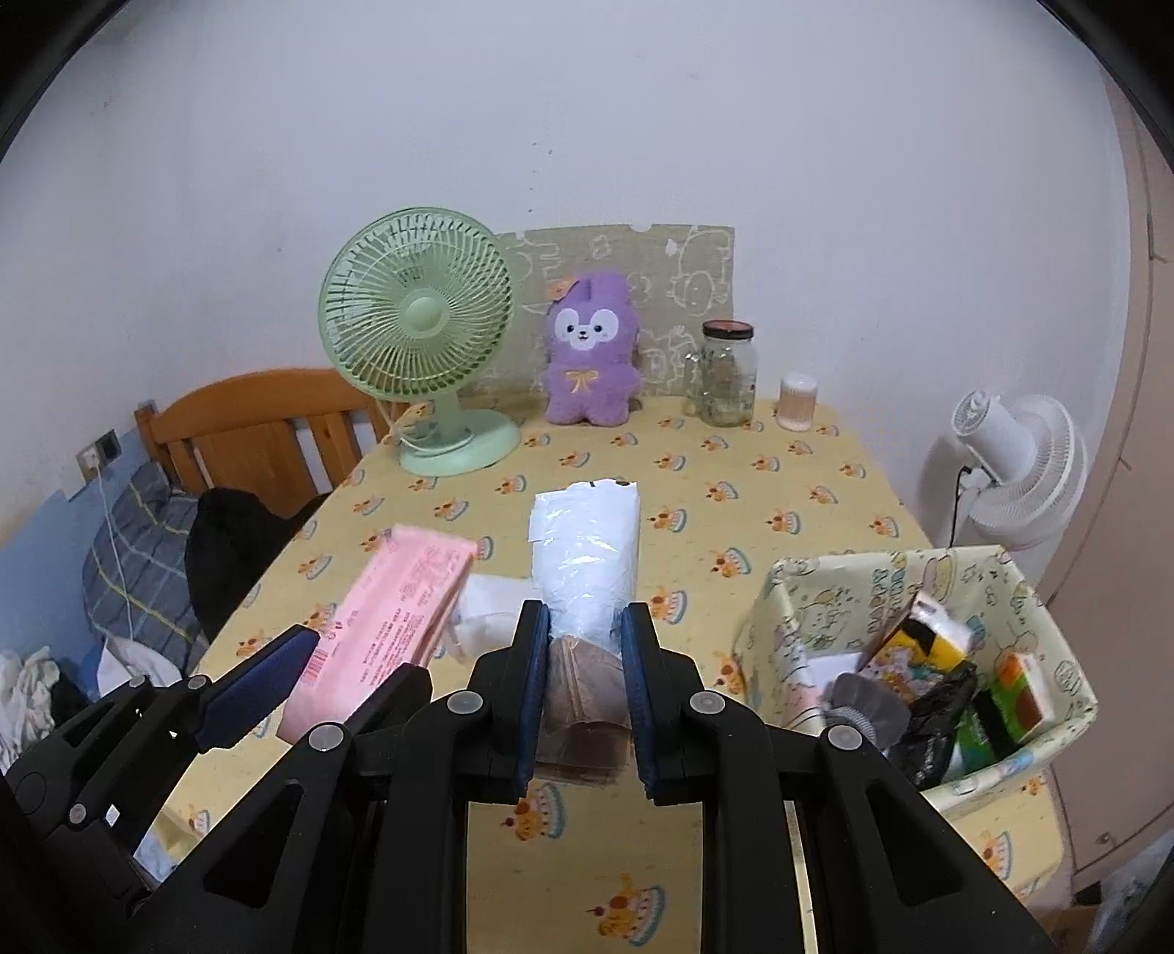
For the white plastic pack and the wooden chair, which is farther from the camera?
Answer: the wooden chair
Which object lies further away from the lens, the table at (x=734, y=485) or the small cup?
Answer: the small cup
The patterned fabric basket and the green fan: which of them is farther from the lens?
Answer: the green fan
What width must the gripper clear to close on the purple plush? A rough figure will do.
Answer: roughly 12cm
